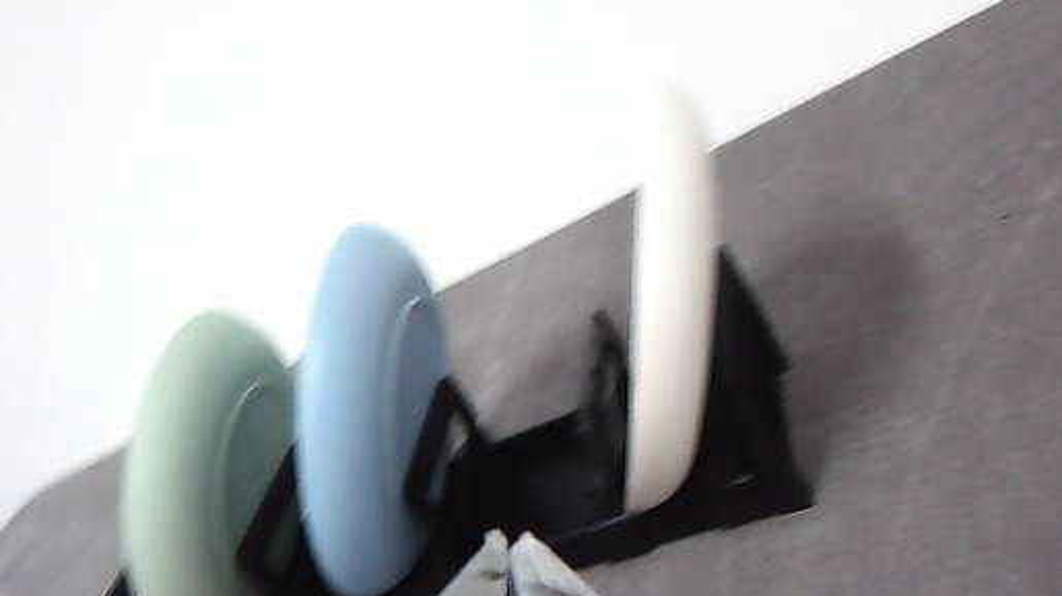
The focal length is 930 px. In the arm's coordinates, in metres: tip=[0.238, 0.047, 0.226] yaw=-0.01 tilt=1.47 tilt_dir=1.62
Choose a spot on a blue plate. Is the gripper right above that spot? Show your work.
Blue plate: at (374, 368)
Going straight down, the gripper lands: below the image
Offset right in the image ≈ -0.102 m
Offset up in the image ≈ 0.265 m
Image right, in the arm's axes = (cos(yaw), sin(yaw)) = (cos(-0.01), sin(-0.01)) = (1.000, -0.010)
Image up, in the arm's axes = (-sin(yaw), cos(yaw)) = (0.010, 1.000)
Move = offset right × image right + offset up × image up = -0.102 × (1.000, -0.010) + 0.265 × (0.010, 1.000) = (-0.099, 0.266) m
New position = tip + move = (0.238, 0.047) + (-0.099, 0.266) = (0.139, 0.313) m
Length of the move = √((-0.099)² + 0.266²) = 0.284 m
Lined up (within 0.02 m)? 0.284 ≥ 0.02, so no
